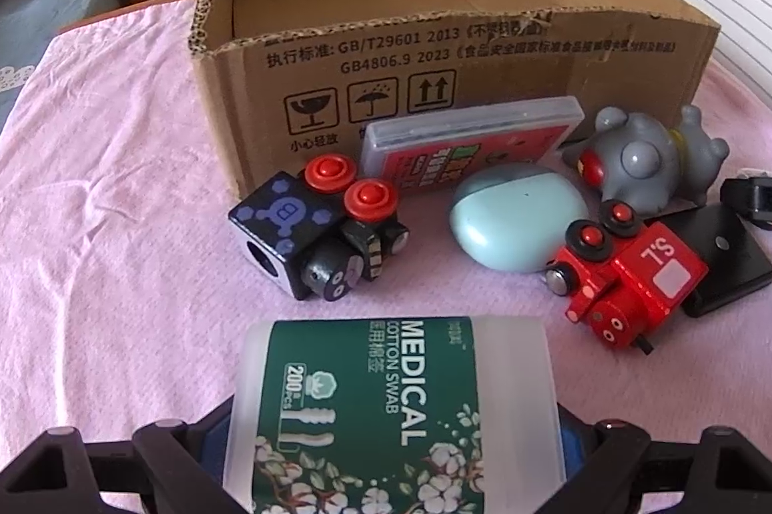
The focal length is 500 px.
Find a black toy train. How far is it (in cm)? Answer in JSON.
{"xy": [322, 230], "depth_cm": 17.0}
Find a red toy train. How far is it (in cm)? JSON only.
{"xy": [622, 272], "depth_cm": 16.6}
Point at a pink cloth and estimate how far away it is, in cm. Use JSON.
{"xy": [99, 299], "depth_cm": 18.3}
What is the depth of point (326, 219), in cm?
17.2
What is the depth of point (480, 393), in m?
0.115
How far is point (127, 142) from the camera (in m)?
0.238
